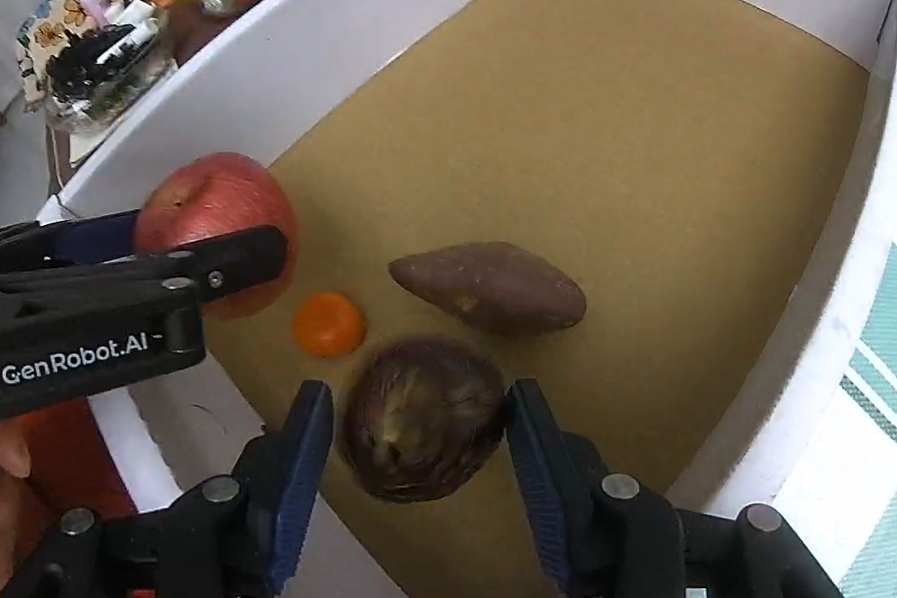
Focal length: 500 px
> Suppose one were moved onto the camera's line of sight to the other, both keeping their distances. Which of the dark brown hairy fruit at pixel [425, 430] or the sweet potato would be blocked?
(A) the dark brown hairy fruit (B) the sweet potato
B
> If the image's left-right axis were kept as is, which side of the sweet potato would the small orange at pixel [330, 323] be on: right or left?
(A) right (B) left
B
> Seen from the camera, does reaching the small orange at pixel [330, 323] from its right put the hand between the sweet potato and the small orange at pixel [330, 323]?
(A) no (B) yes
B
> Suppose a cable pulls the dark brown hairy fruit at pixel [425, 430] and the small orange at pixel [330, 323] toward the lens at the same speed. Does the small orange at pixel [330, 323] arrive first?
(A) yes (B) no
B
> Suppose the image is a map with north at the top. Is the sweet potato north of the dark brown hairy fruit at pixel [425, 430]?
(A) yes (B) no
A
